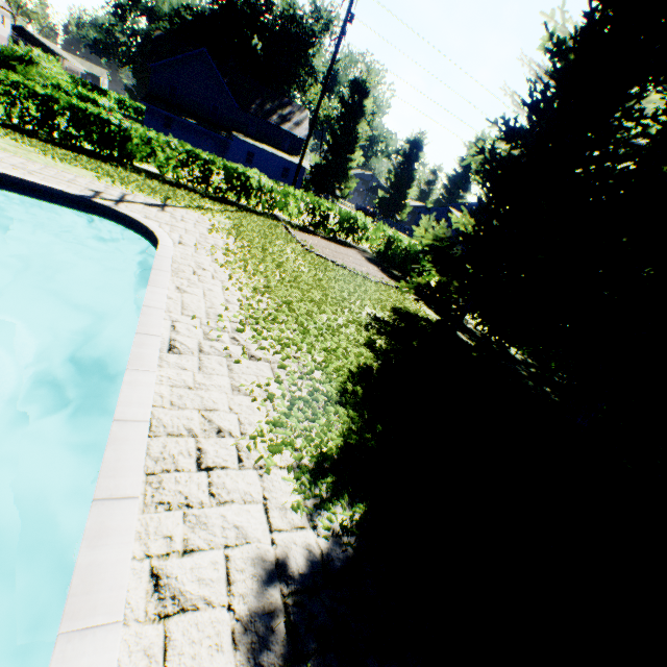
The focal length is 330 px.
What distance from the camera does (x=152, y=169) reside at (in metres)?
16.5

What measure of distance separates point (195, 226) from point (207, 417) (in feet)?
28.1

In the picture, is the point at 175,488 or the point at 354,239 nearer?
the point at 175,488

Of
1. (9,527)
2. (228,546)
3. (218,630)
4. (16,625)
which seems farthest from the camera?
(9,527)

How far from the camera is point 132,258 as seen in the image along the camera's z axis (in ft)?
30.3

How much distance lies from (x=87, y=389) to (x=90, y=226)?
4861 millimetres

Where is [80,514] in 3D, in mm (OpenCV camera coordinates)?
(-3611, 2584, 4766)

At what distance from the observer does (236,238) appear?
1099cm

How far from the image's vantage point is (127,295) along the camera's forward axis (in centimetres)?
966

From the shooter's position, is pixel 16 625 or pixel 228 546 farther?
pixel 16 625

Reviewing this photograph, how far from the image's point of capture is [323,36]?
53.3 meters

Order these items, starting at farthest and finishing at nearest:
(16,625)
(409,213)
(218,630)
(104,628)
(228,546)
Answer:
(409,213) → (16,625) → (228,546) → (218,630) → (104,628)

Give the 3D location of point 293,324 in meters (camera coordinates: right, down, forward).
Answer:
(-0.81, -0.18, 6.71)

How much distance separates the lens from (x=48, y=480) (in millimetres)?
5016

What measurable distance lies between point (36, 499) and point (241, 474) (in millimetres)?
3780

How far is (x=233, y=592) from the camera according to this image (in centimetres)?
235

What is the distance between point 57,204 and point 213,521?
9914 mm

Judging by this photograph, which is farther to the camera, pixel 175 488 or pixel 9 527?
pixel 9 527

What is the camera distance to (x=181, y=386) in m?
3.97

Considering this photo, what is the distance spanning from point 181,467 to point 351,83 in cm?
4769

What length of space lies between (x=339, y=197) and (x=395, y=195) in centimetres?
1823

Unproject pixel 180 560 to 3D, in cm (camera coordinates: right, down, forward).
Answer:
(-110, 163, 240)

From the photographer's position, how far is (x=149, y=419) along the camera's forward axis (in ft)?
10.9
